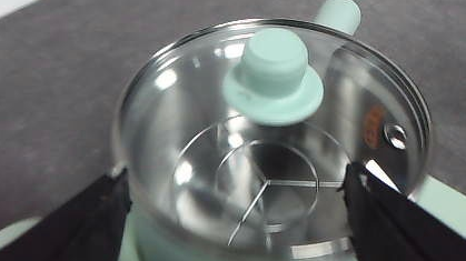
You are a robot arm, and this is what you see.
| depth reading for the lid at pixel <241, 103> (cm) | 23.9 |
